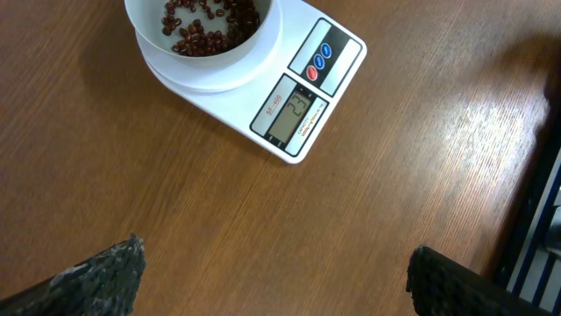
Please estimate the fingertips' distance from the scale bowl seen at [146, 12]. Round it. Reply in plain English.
Measured at the fingertips, my distance to the scale bowl is 25 centimeters.
